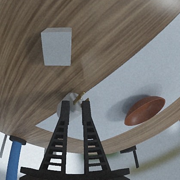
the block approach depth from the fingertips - 1 centimetre.
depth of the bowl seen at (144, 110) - 20 centimetres.
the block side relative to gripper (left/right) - Left.
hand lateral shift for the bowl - 17 centimetres right.
